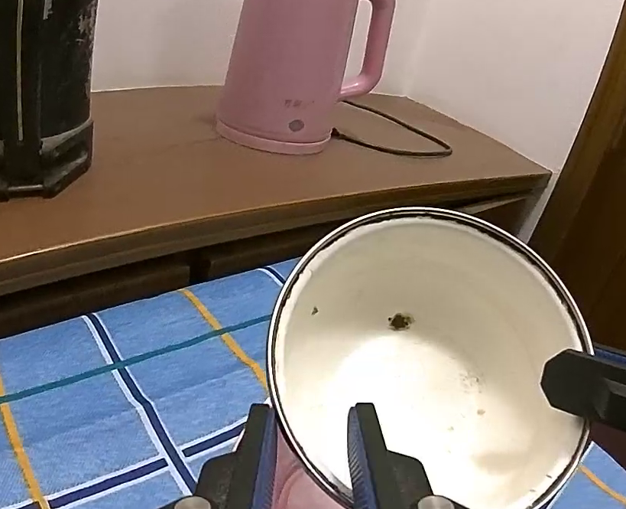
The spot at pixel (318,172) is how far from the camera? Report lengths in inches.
20.1 in.
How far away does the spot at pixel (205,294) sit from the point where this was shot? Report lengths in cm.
36.6 cm.
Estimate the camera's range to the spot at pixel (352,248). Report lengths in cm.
16.4 cm.
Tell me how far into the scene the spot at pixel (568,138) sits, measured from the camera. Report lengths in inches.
30.6 in.
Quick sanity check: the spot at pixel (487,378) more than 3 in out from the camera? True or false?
True.
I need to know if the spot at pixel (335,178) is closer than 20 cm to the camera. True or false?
False.
